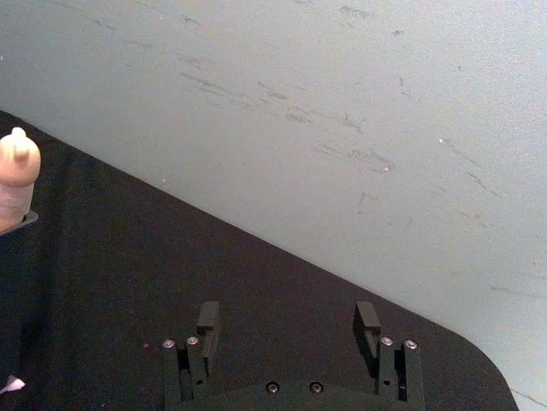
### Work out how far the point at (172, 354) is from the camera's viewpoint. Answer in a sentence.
The point at (172, 354) sits about 13.1cm away.

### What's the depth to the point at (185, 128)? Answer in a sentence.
Its depth is about 43.7cm.

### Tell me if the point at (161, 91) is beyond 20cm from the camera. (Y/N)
Y

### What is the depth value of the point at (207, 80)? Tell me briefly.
Around 40.6cm.

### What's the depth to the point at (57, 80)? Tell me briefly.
Looks like 46.3cm.

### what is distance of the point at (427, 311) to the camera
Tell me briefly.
About 43.5cm.

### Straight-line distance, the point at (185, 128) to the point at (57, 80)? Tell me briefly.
approx 20.1cm

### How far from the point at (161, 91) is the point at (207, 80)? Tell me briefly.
Somewhere around 6.6cm.

